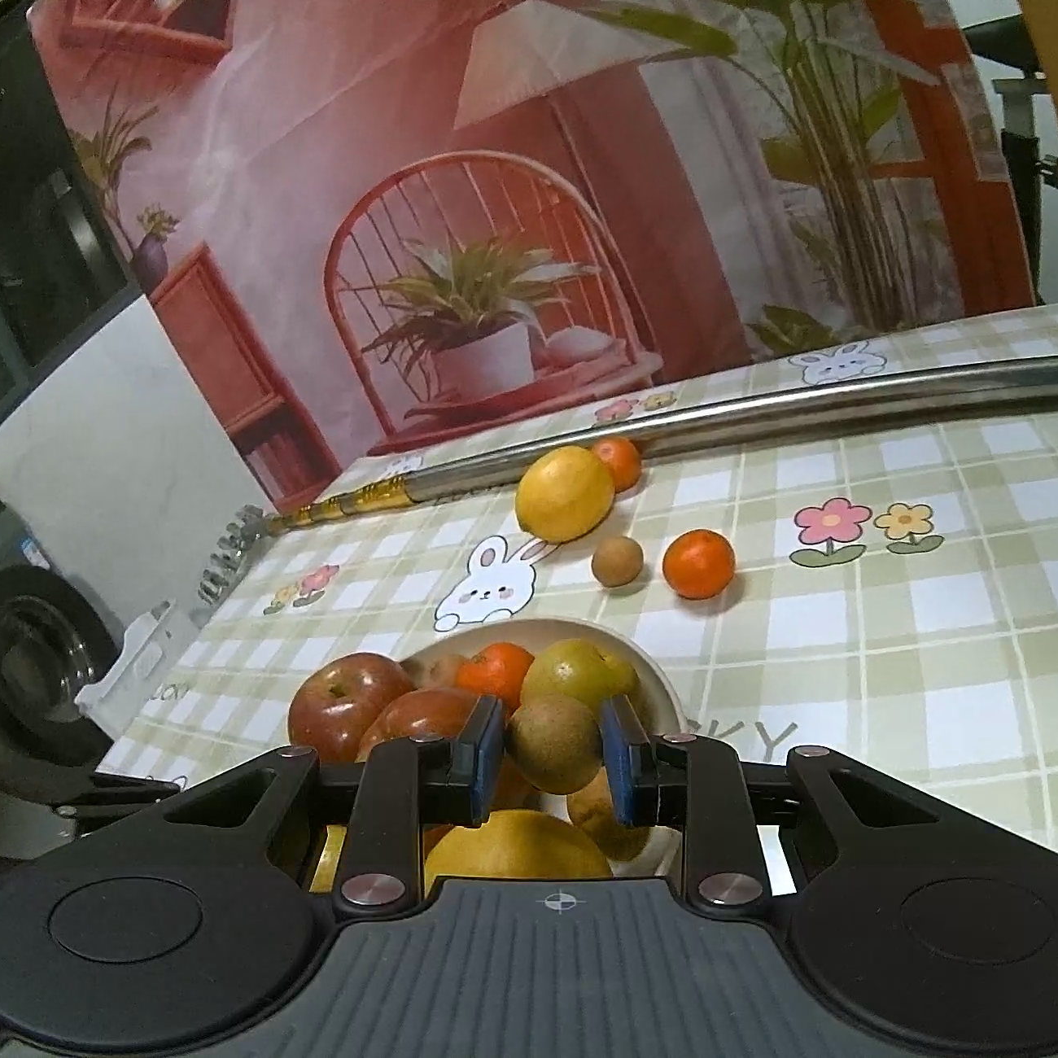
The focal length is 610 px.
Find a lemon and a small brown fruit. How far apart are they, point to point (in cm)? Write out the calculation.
Lemon: pixel (565, 490), depth ≈ 36.1 cm
Small brown fruit: pixel (619, 560), depth ≈ 32.2 cm
Difference in the image plane ≈ 5.1 cm
Depth difference = 36.1 - 32.2 = 3.9 cm
Distance = √(difference in the image plane² + depth difference²) = √(5.1² + 3.9²) = 6.4 cm
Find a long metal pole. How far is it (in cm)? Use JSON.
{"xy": [1049, 383], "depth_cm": 26.9}
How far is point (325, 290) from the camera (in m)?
0.760
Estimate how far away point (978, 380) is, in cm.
29.5
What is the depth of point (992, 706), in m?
0.177
